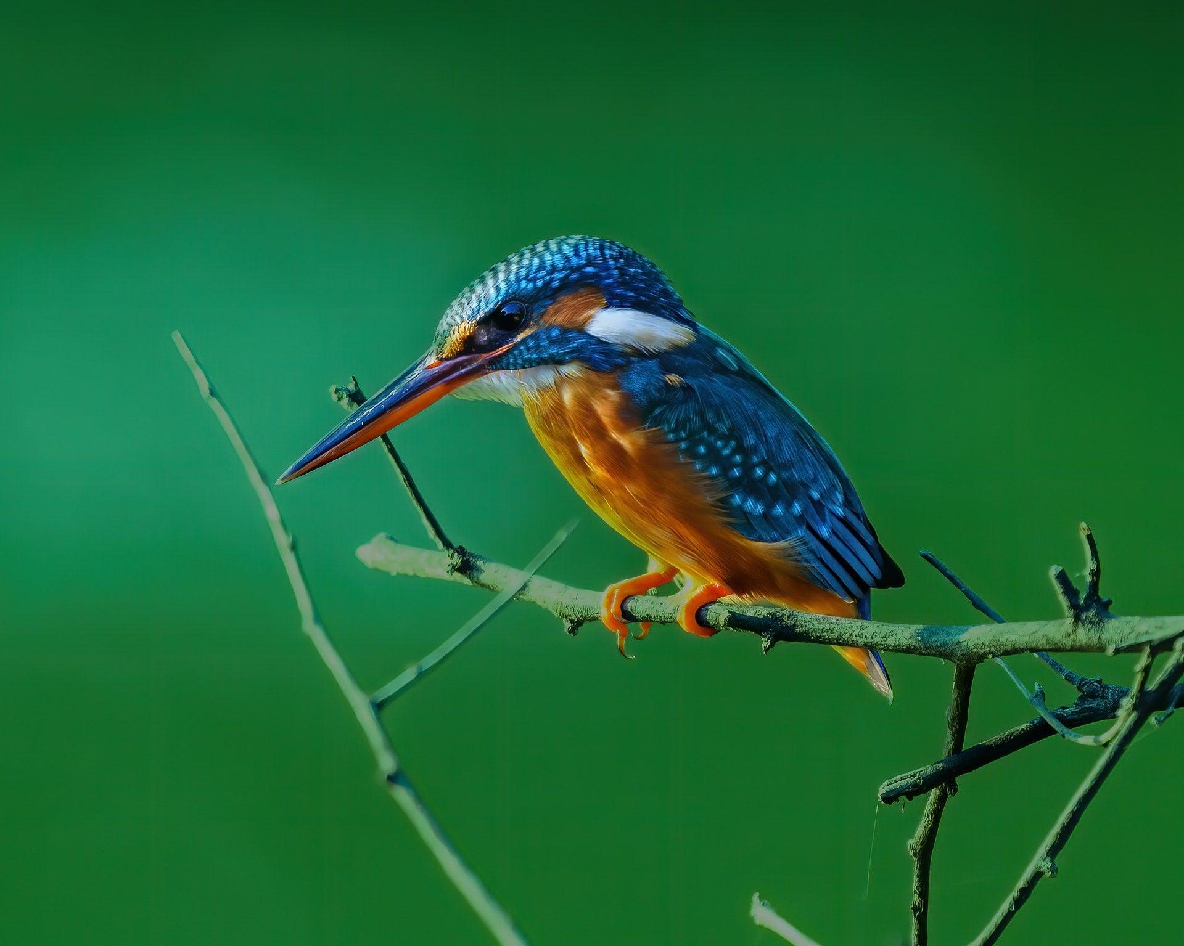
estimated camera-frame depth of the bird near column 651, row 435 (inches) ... 9.6
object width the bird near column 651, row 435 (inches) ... 2.1
